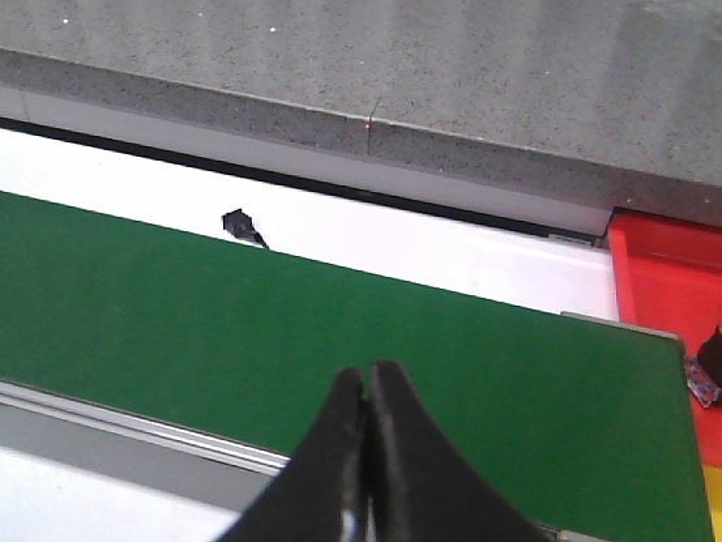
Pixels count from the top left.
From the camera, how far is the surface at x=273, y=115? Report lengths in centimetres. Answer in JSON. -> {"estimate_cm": 56.9}
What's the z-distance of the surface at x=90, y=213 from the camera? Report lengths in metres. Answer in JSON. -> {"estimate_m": 0.466}
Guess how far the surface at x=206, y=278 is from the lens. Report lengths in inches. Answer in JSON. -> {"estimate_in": 16.7}
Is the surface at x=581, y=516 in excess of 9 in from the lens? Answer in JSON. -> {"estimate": true}
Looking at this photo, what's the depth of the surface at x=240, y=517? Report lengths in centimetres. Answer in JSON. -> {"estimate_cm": 7.1}
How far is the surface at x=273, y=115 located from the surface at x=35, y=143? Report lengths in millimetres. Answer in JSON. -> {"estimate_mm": 269}
